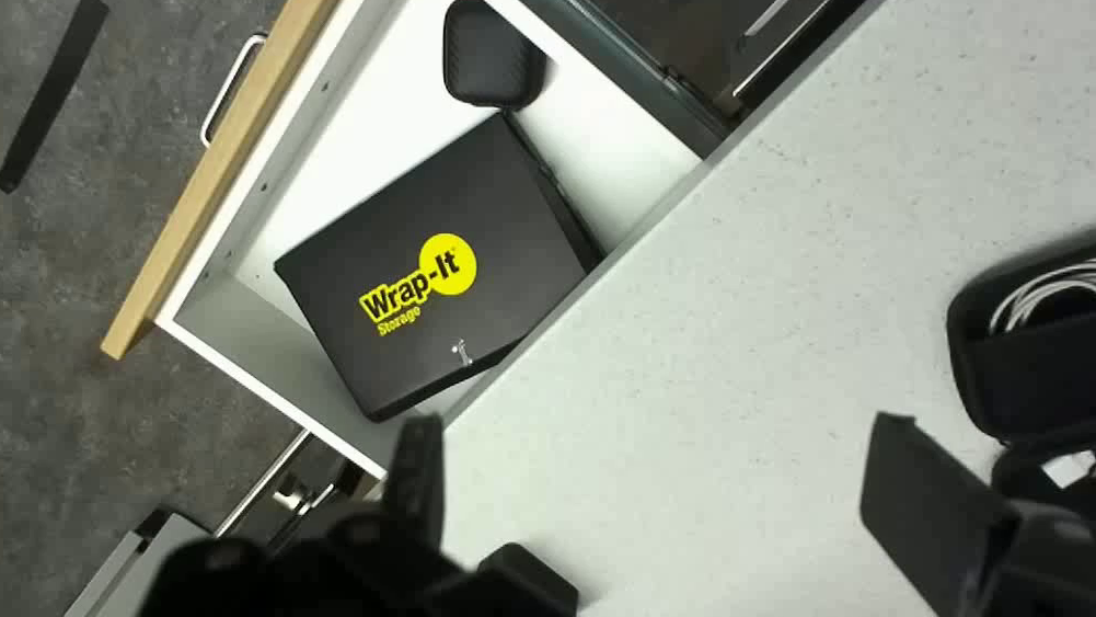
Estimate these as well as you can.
The span of the small black case from edge to edge is eight centimetres.
